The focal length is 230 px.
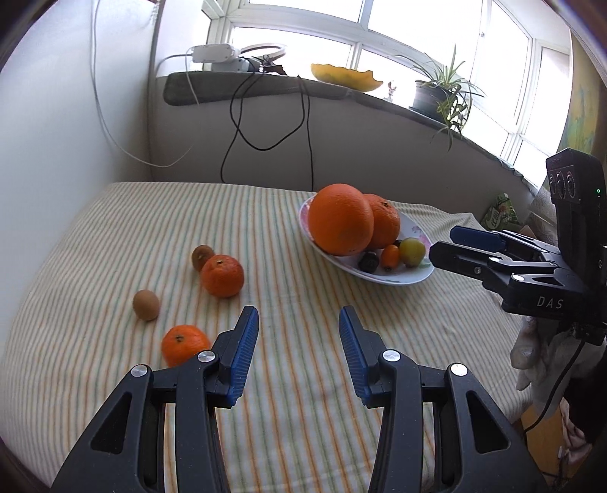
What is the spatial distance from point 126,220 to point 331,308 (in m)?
0.280

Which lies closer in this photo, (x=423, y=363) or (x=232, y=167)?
(x=423, y=363)

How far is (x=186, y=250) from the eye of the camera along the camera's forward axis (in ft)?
0.768

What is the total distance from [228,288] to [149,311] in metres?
0.073

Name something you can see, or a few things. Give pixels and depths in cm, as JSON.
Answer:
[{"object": "plate", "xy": [398, 280], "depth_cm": 22.4}, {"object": "brown fruit", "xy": [146, 305], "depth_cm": 15.7}, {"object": "striped bench", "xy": [288, 379], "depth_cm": 15.2}]

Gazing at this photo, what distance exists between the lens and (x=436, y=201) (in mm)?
673

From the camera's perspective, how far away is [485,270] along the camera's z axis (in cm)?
11.1

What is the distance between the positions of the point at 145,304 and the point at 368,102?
0.577m

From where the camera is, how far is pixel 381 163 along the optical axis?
0.571m

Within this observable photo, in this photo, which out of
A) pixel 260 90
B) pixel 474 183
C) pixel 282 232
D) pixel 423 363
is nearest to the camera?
pixel 423 363

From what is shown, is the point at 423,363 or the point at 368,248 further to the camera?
the point at 368,248

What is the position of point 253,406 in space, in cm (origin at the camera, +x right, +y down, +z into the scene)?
(-3.1, 10.4, 13.1)

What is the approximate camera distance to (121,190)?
0.293 metres

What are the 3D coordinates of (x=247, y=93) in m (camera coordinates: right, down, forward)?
(-0.111, -0.343, 0.410)

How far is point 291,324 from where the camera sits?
190 mm

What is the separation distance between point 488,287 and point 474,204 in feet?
2.743

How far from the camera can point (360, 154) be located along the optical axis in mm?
549

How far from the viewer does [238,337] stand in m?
0.090
